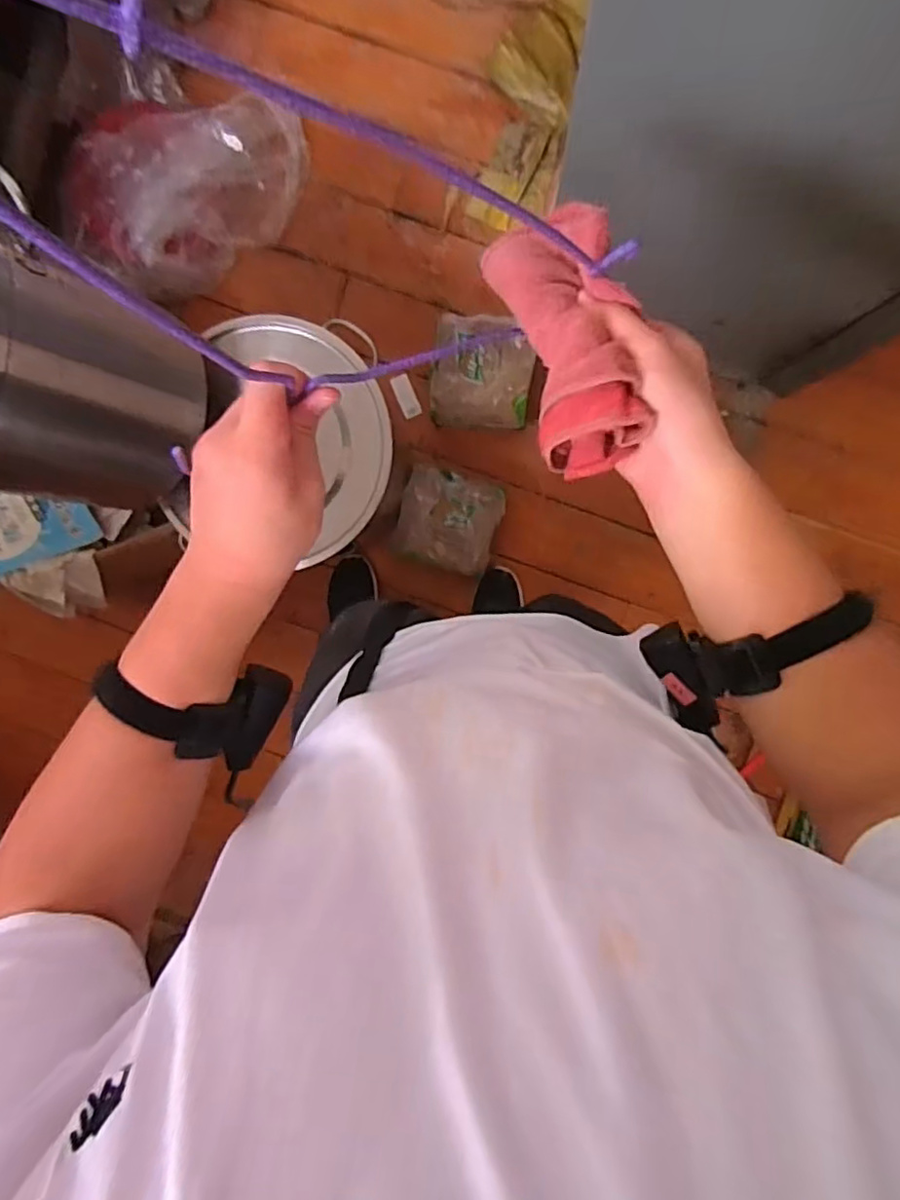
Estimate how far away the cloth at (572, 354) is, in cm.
40.8
